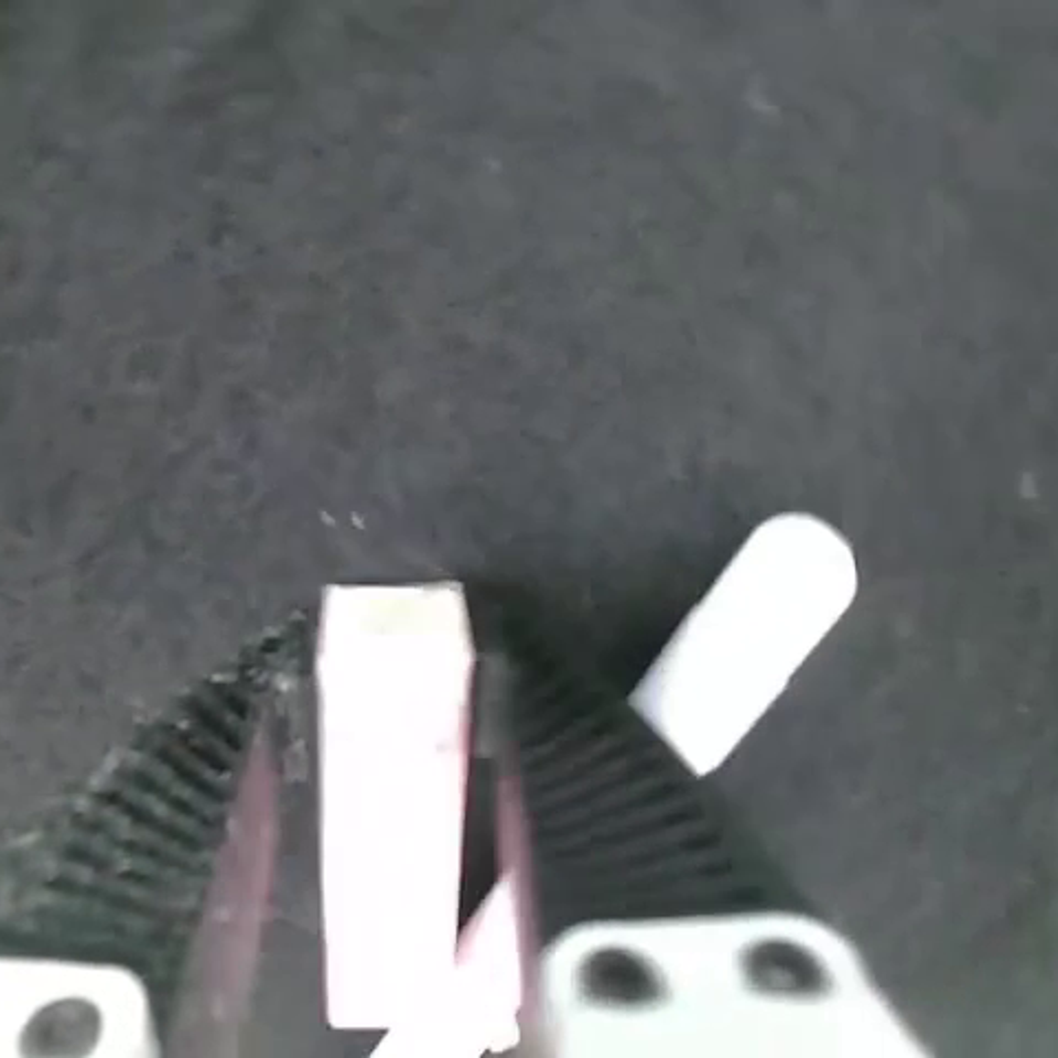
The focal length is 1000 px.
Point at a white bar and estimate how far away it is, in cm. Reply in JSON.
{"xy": [393, 814], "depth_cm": 12.3}
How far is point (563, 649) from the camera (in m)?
0.12
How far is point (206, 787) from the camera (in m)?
0.10
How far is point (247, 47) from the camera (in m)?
0.10
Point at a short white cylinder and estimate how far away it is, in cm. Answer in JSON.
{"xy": [748, 635], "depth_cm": 11.6}
